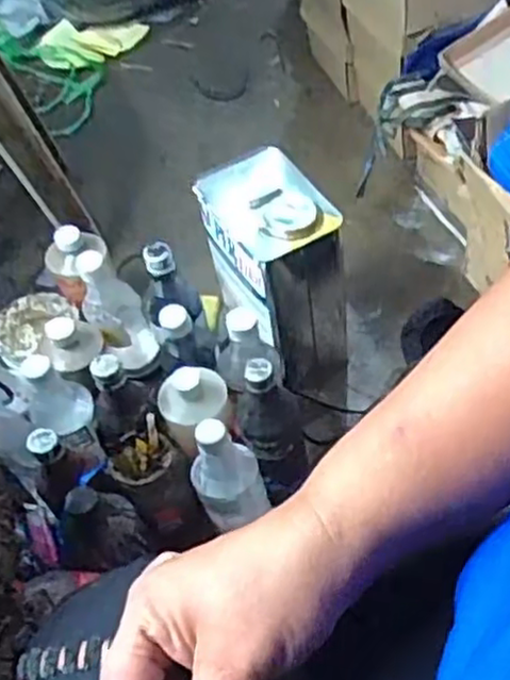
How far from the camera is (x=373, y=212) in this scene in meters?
1.117

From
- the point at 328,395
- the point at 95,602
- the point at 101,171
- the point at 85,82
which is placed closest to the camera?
the point at 95,602

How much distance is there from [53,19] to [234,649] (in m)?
1.430

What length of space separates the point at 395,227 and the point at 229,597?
899mm

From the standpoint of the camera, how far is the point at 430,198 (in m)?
1.125

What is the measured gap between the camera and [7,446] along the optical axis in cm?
82.1

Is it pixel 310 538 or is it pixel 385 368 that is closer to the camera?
pixel 310 538

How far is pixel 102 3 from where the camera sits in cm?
145.5

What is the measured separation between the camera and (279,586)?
0.260 meters

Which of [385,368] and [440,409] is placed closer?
[440,409]

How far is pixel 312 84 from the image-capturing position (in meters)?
1.334

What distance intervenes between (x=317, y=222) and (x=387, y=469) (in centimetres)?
55.9

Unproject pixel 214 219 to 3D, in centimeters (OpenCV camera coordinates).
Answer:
(-3.8, -12.2, 85.5)

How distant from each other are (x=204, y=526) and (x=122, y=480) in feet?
0.389

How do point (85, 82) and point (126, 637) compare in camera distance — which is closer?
point (126, 637)

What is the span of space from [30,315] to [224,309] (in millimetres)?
238

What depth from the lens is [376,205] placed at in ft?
3.685

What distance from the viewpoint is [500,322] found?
29.1 centimetres

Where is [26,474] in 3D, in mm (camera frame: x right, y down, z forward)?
(-246, 152, 832)

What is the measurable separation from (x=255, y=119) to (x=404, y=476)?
111.4cm

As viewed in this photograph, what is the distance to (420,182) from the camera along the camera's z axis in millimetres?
1140

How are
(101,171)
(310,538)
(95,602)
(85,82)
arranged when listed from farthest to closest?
(85,82)
(101,171)
(95,602)
(310,538)

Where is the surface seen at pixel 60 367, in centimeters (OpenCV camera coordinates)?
(-20.5, 3.7, 84.0)
